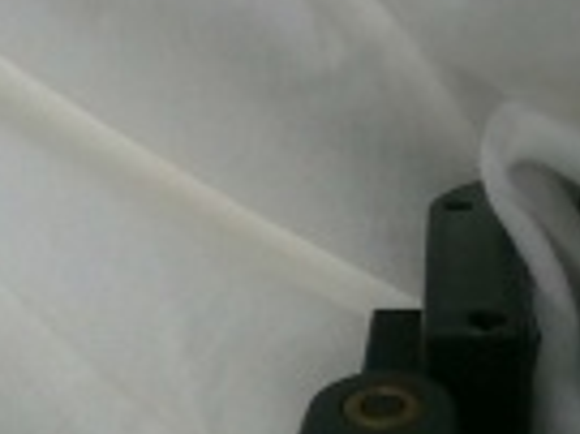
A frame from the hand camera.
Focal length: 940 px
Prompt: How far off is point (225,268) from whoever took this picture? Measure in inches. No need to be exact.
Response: roughly 5 inches

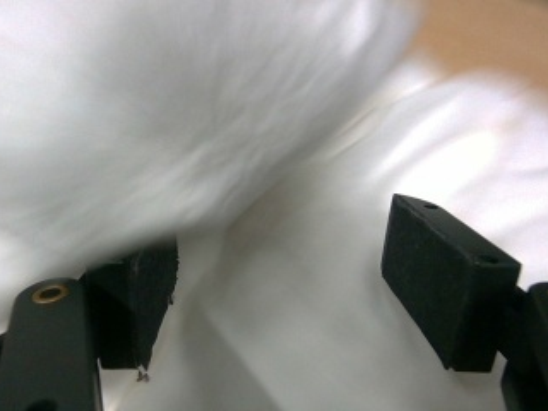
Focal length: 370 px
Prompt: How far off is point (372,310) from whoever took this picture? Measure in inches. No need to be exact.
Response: roughly 6 inches

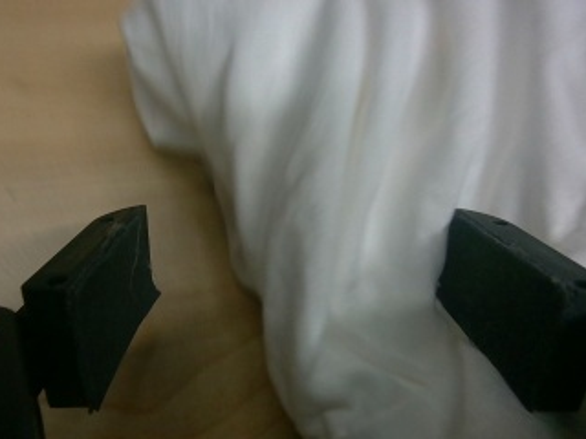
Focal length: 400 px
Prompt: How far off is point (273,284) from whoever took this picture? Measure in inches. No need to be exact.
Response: roughly 3 inches

